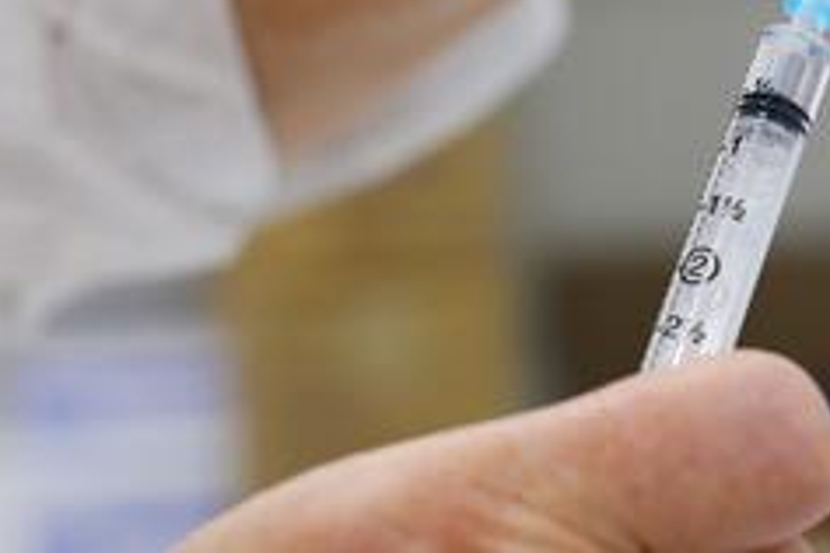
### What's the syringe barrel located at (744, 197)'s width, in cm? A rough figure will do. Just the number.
1

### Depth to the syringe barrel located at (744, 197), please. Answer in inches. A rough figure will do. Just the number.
19

